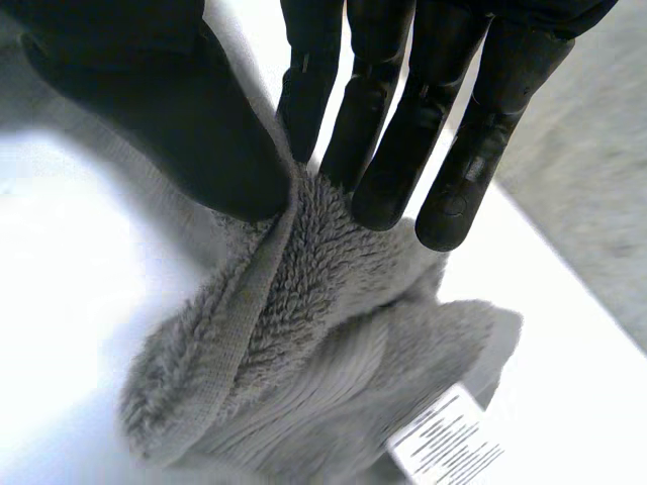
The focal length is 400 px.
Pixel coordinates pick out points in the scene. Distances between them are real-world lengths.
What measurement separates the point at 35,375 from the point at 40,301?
0.200 feet

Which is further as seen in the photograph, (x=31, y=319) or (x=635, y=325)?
(x=635, y=325)

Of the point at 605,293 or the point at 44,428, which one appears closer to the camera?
the point at 44,428

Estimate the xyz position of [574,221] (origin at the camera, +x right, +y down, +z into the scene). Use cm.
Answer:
(39.6, -2.7, 61.4)

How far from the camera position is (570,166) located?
2.001ft

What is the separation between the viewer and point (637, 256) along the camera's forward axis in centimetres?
56.4

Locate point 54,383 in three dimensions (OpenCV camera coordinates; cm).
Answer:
(-21.6, 11.7, 32.0)

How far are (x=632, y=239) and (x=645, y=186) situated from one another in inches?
3.03

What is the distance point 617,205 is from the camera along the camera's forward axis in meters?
0.574

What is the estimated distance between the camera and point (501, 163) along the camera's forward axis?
68.2 cm

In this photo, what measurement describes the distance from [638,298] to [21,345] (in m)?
0.745

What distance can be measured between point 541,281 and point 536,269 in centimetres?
2.1

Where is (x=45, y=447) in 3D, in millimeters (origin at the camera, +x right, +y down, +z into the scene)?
(-209, 159, 301)

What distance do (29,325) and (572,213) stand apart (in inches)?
27.80

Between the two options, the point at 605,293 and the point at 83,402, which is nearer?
the point at 83,402

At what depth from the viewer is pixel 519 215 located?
0.635 meters

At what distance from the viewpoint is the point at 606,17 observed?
1.833 ft

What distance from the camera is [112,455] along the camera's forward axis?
314 mm

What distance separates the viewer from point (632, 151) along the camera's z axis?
55.5cm

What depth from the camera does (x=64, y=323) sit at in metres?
0.340

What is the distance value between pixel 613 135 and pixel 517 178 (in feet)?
0.466
